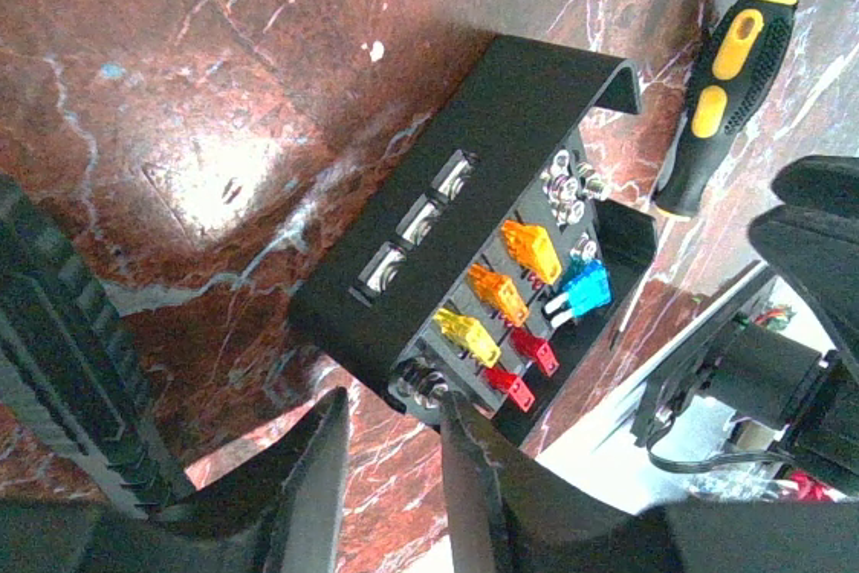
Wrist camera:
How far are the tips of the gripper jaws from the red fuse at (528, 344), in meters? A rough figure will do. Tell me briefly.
Distance from the claw tips to the red fuse at (528, 344) is estimated at 0.05 m.
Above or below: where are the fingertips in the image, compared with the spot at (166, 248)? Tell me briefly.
The fingertips appear below the spot at (166, 248) in the image.
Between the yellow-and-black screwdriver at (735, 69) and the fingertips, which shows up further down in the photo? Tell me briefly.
In the photo, the fingertips appear further down.
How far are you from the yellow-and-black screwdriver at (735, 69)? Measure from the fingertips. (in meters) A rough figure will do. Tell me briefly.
From the end effector fingertips to the yellow-and-black screwdriver at (735, 69) it is 0.17 m.
